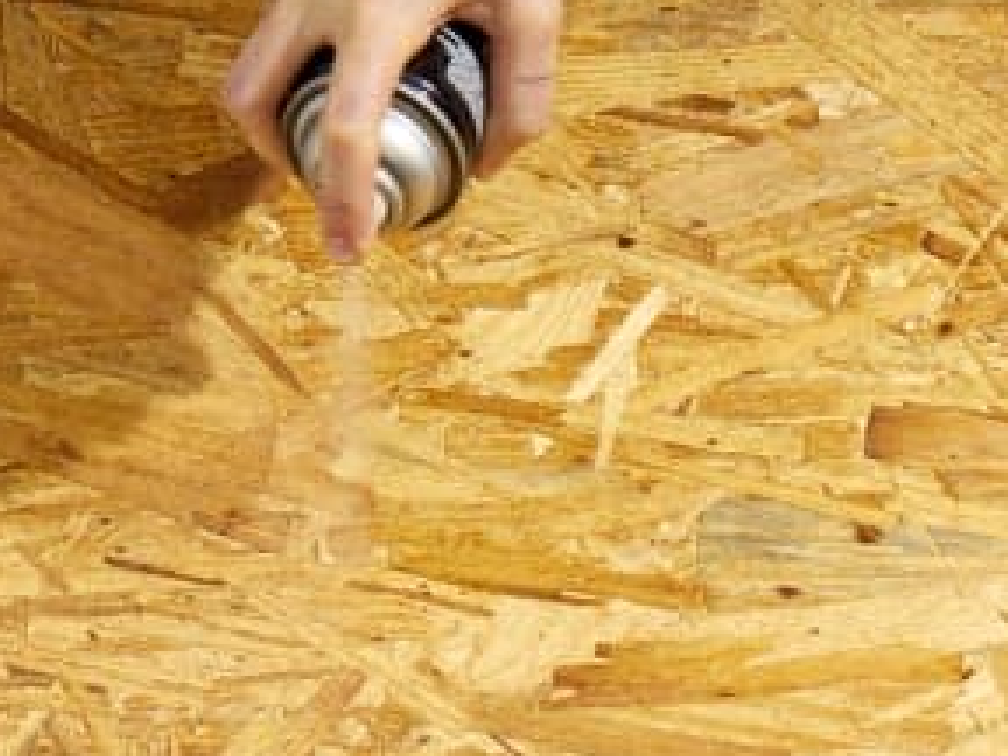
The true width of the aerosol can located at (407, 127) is 6cm.
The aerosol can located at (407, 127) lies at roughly 81cm from the camera.
